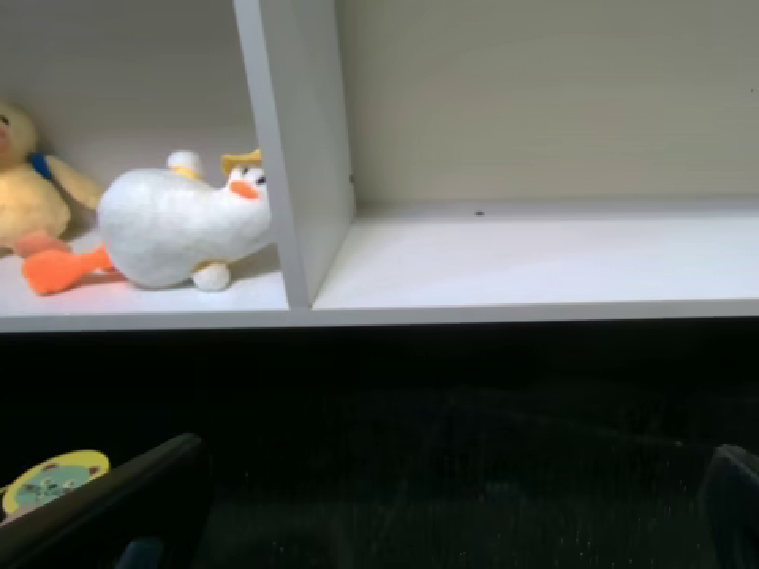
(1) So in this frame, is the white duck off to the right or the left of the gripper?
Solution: left
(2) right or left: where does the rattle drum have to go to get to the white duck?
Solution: right
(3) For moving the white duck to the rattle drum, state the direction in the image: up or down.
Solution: down
